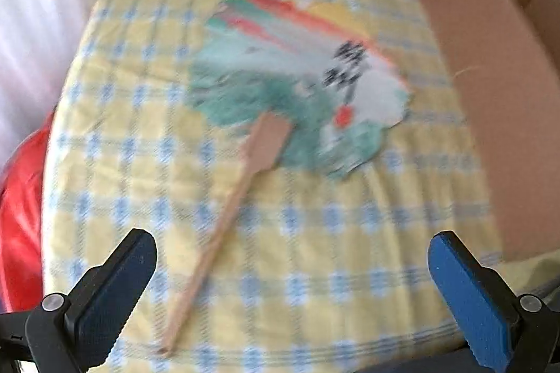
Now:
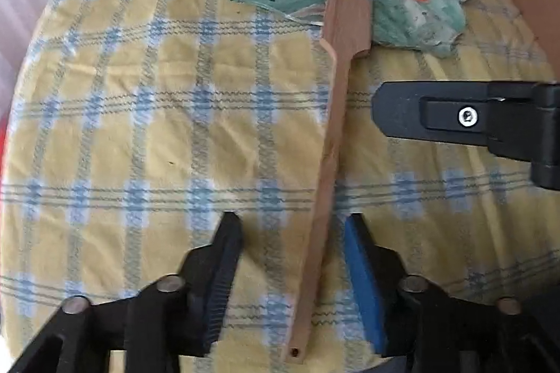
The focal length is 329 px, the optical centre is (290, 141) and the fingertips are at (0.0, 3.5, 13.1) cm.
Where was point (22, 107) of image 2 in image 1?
[57, 196]
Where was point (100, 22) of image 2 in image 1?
[118, 128]
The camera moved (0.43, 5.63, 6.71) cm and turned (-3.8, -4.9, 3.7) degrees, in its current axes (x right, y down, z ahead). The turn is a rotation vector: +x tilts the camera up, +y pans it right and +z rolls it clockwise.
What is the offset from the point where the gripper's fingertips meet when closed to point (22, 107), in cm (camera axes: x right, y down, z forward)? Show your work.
Same point in image 1: (57, 196)
Lens distortion: too large to triangulate
Estimated depth ~ 14.1 cm
Right of the camera ~ -15.4 cm
Down from the camera ~ -2.0 cm
Offset = (right, down, depth) - fingertips = (-15.4, -2.0, 14.1) - (0.0, 3.5, 13.1) = (-15.4, -5.5, 1.0) cm
Between the fingers? no
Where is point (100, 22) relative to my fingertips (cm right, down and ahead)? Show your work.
Same point in image 1: (118, 128)
Lens distortion: too large to triangulate
Estimated depth ~ 16.8 cm
Right of the camera ~ -11.7 cm
Down from the camera ~ -7.3 cm
Offset = (right, down, depth) - fingertips = (-11.7, -7.3, 16.8) - (0.0, 3.5, 13.1) = (-11.7, -10.8, 3.7) cm
Between the fingers? no
